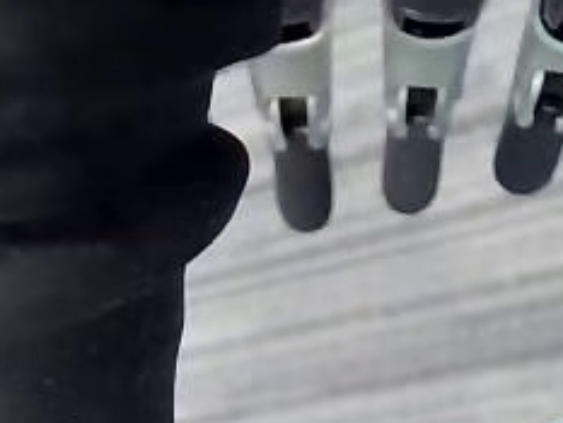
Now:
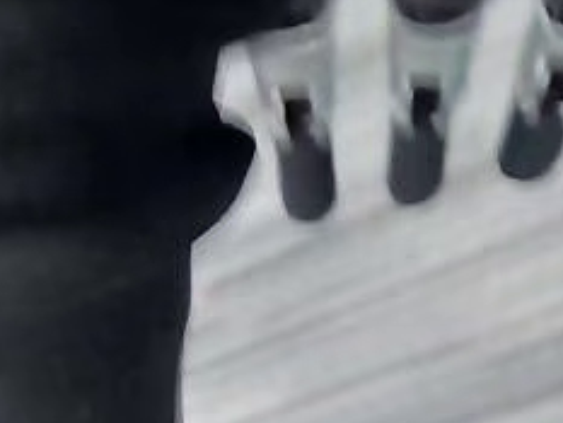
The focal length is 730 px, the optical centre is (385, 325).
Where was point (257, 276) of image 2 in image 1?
hidden
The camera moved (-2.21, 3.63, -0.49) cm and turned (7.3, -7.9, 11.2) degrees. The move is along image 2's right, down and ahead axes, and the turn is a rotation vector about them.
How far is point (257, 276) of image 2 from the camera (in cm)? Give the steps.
In image 1: hidden, so can't triangulate
Estimated depth ≈ 70.7 cm
